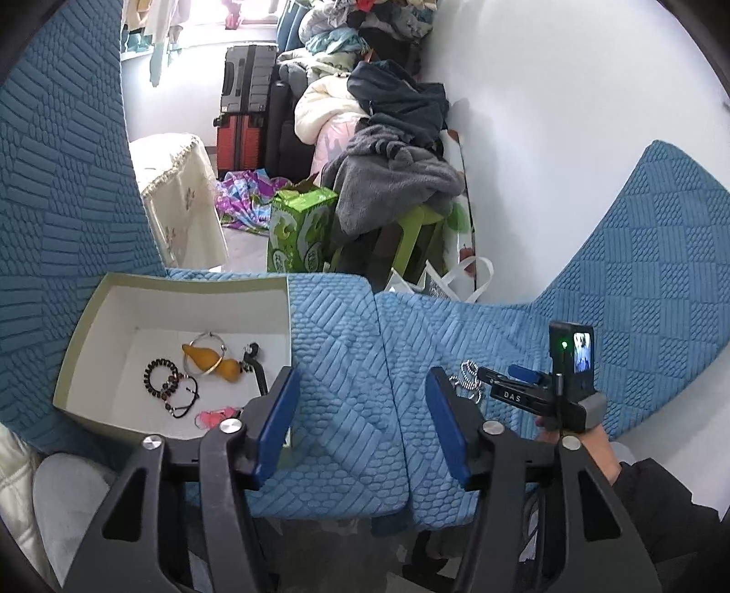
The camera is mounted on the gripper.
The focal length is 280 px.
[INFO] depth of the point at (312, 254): 895 mm.
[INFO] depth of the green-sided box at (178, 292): 266 mm.
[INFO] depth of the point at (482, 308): 506 mm.
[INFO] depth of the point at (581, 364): 220 mm.
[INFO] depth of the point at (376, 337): 389 mm.
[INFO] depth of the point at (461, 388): 366 mm.
